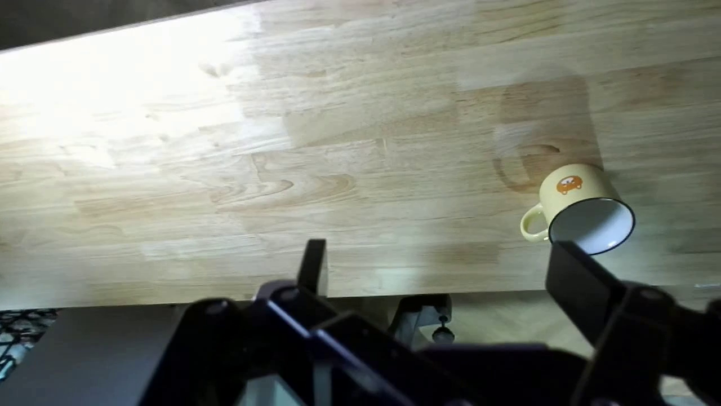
the point at (461, 350) camera distance = 10 cm
the point at (415, 166) camera distance = 58 cm
the point at (139, 294) camera distance = 85 cm
the point at (698, 318) camera distance = 11 cm
